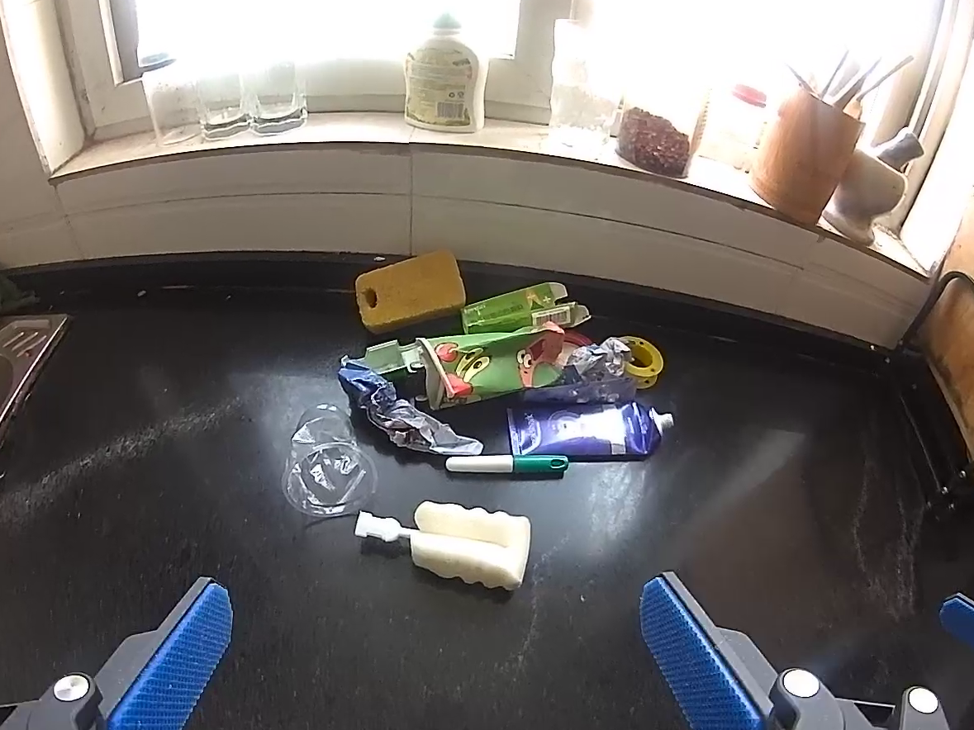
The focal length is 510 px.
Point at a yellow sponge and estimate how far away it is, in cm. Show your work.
Location: (410, 291)
Opposite edges: (357, 306), (461, 277)
Span in pixels = √((461 − 357)² + (306 − 277)²) = 108 px
Real span ≈ 10.6 cm
Distance from the camera = focal length × real span ÷ span in pixels = 510 × 10.6 ÷ 108 = 50.1 cm
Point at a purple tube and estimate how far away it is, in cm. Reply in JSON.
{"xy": [586, 433], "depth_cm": 42.1}
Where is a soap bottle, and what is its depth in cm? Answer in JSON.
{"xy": [444, 80], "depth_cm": 37.6}
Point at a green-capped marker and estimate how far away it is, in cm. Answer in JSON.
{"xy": [508, 466], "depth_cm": 40.1}
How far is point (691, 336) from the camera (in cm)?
52.1
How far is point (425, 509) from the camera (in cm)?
35.5
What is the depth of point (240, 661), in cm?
31.1
